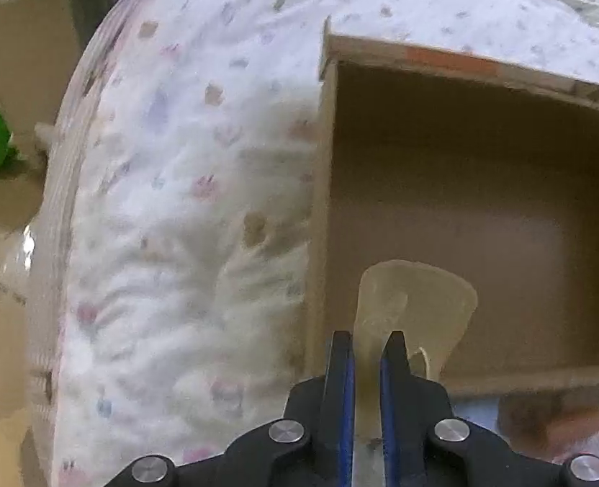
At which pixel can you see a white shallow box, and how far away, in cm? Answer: No white shallow box in view
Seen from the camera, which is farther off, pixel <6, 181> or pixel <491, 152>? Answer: pixel <6, 181>
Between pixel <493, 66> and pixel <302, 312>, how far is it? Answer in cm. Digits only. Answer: 31.3
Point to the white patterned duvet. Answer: <199, 184>
